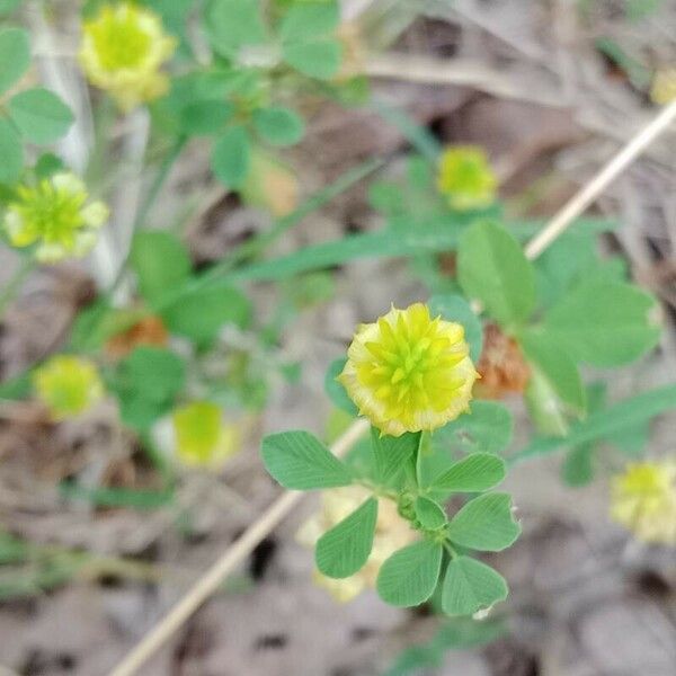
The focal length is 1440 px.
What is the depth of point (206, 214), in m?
0.220
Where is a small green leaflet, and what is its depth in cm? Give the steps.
Position in the image: (604, 323)
Edge pixels: (544, 321), (658, 325)
Span in the image = √((658 − 544)² + (325 − 321)²) = 114 px
Actual span ≈ 1.2 cm
Depth = focal length × actual span ÷ span in the image = 1440 × 1.2 ÷ 114 = 15.2 cm
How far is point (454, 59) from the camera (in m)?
0.229
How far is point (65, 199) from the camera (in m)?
0.148
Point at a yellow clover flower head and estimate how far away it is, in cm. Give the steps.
Position in the image: (409, 371)
Edge pixels: (343, 371), (476, 372)
Span in the image = √((476 − 343)² + (372 − 371)²) = 133 px
Actual span ≈ 1.1 cm
Depth = focal length × actual span ÷ span in the image = 1440 × 1.1 ÷ 133 = 11.9 cm
